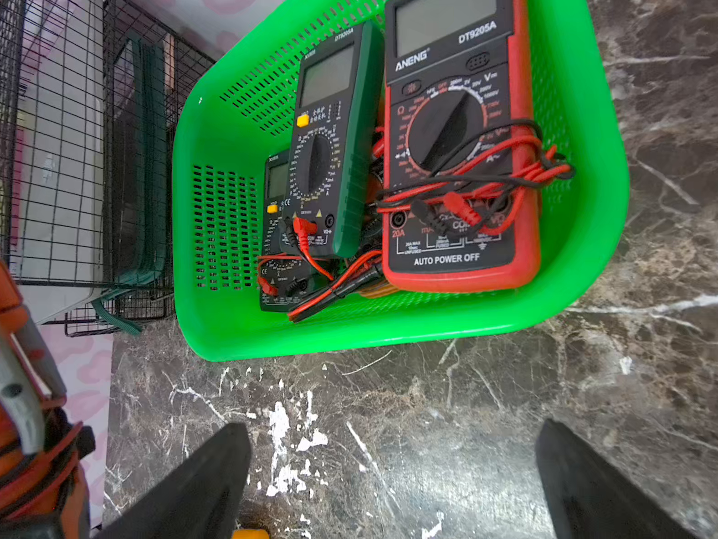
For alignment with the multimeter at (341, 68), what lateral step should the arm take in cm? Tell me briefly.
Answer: 4.1cm left, roughly.
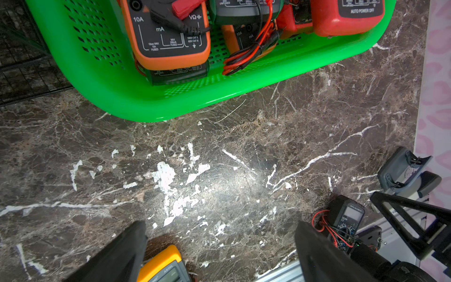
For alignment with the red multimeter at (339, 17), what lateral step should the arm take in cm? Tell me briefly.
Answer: 12.4cm right, roughly.
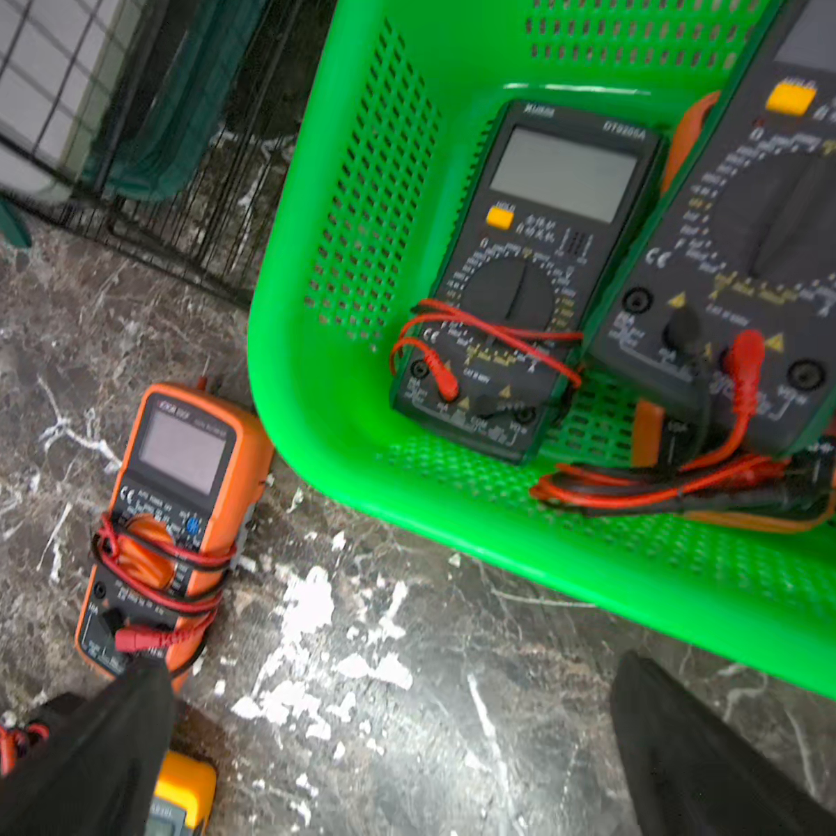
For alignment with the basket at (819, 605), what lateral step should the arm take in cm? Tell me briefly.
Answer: 14.5cm right, roughly.
